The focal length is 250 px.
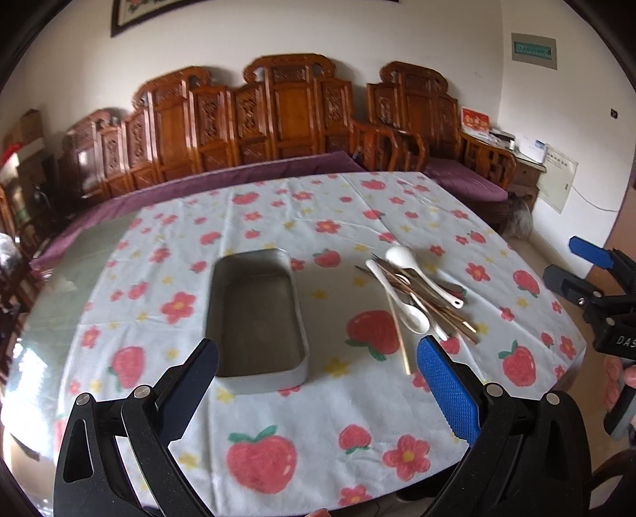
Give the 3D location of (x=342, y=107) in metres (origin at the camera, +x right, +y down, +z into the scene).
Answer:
(0.145, -0.938, 1.182)

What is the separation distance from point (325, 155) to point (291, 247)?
100.1 centimetres

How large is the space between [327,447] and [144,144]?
162.2cm

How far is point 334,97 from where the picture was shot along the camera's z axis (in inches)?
45.03

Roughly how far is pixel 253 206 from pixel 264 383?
1.561 feet

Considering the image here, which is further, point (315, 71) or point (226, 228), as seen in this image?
point (315, 71)

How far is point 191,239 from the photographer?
19.97 inches

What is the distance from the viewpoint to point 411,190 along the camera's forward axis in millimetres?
689

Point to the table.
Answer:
(59, 302)

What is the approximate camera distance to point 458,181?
1.004 metres

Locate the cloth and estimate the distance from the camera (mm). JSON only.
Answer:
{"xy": [318, 418], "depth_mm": 243}

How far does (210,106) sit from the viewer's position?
1042mm

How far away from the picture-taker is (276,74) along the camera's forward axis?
3.352 feet

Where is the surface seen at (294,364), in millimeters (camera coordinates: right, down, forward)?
(-30, 120, 296)

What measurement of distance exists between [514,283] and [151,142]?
5.648 feet

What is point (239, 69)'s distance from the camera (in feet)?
3.237

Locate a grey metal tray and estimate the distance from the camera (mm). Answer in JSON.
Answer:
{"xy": [223, 326], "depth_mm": 336}

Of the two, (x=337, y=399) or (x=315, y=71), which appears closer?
(x=337, y=399)

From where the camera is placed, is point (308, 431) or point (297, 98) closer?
point (308, 431)

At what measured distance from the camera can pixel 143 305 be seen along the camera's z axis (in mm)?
362
